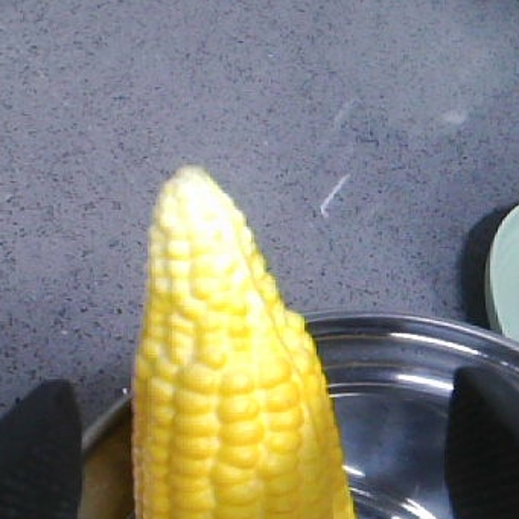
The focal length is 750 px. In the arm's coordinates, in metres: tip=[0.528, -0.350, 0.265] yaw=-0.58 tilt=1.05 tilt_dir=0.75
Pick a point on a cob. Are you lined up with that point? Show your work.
Cob: pixel (236, 434)
Where the gripper would land, going straight down: (216, 462)
Error right in the picture: about 0.002 m
Error up in the picture: about 0.004 m
Picture right, in the arm's axes = (cos(yaw), sin(yaw)) = (cos(-0.58), sin(-0.58)) = (0.836, -0.548)
Picture up, in the arm's axes = (-sin(yaw), cos(yaw)) = (0.548, 0.836)
Move = error right * picture right + error up * picture up = 0.002 * (0.836, -0.548) + 0.004 * (0.548, 0.836) = (0.004, 0.002) m
New position = tip + move = (0.528, -0.350) + (0.004, 0.002) = (0.532, -0.348) m
Distance to move = sqrt(0.004^2 + 0.002^2) = 0.004 m
Lined up (within 0.02 m)? 0.004 < 0.02, so yes
